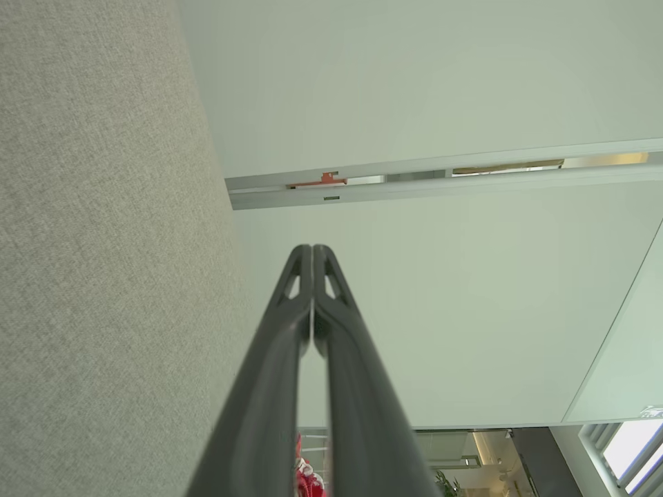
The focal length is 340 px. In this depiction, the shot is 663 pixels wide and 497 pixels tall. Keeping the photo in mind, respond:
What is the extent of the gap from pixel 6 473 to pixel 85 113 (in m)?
0.18

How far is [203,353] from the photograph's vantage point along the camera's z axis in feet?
1.01

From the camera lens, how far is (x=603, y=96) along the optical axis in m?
0.64

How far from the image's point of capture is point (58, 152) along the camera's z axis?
0.516 feet

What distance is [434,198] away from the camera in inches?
29.56

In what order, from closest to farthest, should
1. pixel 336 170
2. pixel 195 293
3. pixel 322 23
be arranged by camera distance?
pixel 195 293
pixel 322 23
pixel 336 170

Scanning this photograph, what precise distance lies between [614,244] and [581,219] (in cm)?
10.5

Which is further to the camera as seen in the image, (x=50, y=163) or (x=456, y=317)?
(x=456, y=317)

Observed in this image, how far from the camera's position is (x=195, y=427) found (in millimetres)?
286

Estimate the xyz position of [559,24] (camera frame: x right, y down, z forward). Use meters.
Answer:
(0.395, -0.389, 0.585)

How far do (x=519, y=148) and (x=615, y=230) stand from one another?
0.977ft

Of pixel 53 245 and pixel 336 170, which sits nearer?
pixel 53 245

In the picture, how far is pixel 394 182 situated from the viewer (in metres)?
0.75

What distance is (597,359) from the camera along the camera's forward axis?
95.7 centimetres

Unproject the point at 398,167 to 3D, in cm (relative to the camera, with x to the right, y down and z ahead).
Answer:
(14.1, -17.5, 72.6)

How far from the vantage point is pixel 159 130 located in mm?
254

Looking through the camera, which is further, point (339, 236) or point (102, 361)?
point (339, 236)

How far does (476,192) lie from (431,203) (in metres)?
0.09

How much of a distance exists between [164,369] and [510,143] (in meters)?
0.73

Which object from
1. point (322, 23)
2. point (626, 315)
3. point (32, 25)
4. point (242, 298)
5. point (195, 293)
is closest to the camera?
point (32, 25)

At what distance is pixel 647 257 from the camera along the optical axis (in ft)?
2.61

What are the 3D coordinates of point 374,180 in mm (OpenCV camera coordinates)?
(95, -152, 749)

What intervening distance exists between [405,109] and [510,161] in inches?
9.44
